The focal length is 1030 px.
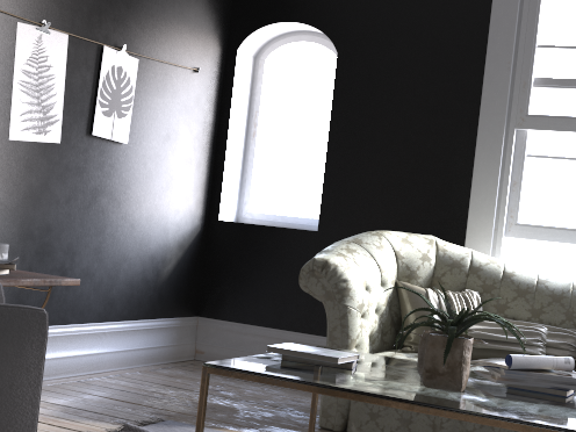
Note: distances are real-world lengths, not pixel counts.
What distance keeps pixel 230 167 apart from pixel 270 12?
47.9 inches

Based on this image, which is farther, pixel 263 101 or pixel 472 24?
pixel 263 101

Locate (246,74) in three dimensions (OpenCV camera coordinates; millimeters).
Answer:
(-324, -1102, 8067)

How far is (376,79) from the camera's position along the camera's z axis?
7.41m

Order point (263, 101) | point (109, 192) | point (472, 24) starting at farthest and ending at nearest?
point (263, 101)
point (472, 24)
point (109, 192)

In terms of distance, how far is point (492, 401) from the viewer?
357cm

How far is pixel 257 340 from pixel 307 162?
1433mm

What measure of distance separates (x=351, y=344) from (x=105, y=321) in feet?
6.34

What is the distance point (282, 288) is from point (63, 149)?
215 cm

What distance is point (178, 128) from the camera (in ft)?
24.2

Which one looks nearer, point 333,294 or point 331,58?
point 333,294

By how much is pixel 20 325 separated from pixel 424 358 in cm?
160

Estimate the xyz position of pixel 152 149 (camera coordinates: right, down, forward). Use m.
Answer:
(-0.94, -0.46, 7.11)

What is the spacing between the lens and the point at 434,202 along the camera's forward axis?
7.18 m

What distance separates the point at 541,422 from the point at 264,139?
5.14 m

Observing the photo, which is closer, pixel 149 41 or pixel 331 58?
pixel 149 41

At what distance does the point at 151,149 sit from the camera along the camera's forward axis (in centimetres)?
709

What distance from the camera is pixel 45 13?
5945 millimetres

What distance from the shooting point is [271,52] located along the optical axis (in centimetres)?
810

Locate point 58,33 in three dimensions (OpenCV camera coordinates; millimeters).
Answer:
(-1354, -1078, 6063)

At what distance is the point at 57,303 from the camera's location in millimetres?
6292

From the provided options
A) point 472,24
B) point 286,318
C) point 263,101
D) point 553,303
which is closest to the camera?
point 553,303

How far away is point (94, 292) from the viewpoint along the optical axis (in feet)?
21.8
